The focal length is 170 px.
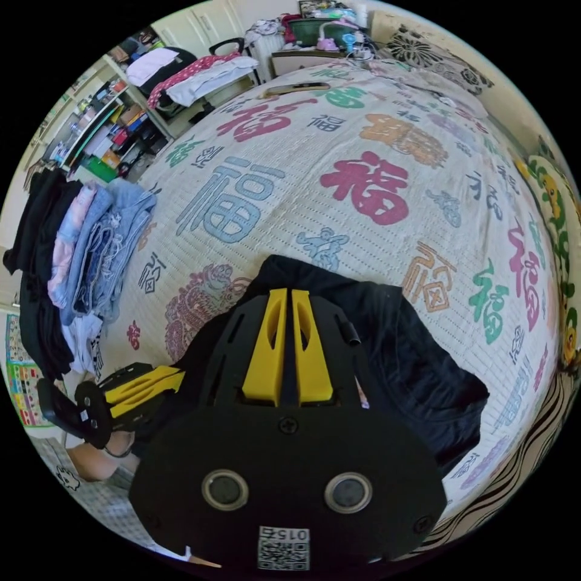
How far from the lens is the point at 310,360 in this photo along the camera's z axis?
0.230ft

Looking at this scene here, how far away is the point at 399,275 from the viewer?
6.43 inches

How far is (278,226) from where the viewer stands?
0.630 ft

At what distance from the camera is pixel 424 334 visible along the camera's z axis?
0.478 feet

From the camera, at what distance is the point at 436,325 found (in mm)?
148

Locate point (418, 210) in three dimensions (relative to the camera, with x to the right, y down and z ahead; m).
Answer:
(0.165, -0.109, 0.167)

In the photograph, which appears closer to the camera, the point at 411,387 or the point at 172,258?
the point at 411,387

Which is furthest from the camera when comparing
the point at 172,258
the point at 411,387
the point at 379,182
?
the point at 172,258

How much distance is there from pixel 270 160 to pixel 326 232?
155 millimetres

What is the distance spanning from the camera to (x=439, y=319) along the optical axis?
14.7 centimetres

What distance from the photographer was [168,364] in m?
0.191

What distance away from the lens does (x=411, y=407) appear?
0.443 feet

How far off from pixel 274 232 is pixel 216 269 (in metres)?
0.084

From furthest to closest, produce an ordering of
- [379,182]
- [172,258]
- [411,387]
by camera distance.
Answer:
[172,258] → [379,182] → [411,387]

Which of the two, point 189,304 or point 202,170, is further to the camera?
point 202,170

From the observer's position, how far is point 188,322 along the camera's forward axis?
0.193m

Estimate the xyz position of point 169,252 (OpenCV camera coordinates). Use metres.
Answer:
(-0.186, -0.065, 0.214)

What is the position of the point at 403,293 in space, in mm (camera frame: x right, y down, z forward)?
(121, -2, 160)

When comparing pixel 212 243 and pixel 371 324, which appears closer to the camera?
pixel 371 324

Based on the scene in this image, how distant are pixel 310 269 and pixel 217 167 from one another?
0.807 feet

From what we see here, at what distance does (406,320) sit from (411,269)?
5.8cm

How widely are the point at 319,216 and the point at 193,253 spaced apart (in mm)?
172

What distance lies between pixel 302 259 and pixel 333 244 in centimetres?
3.9
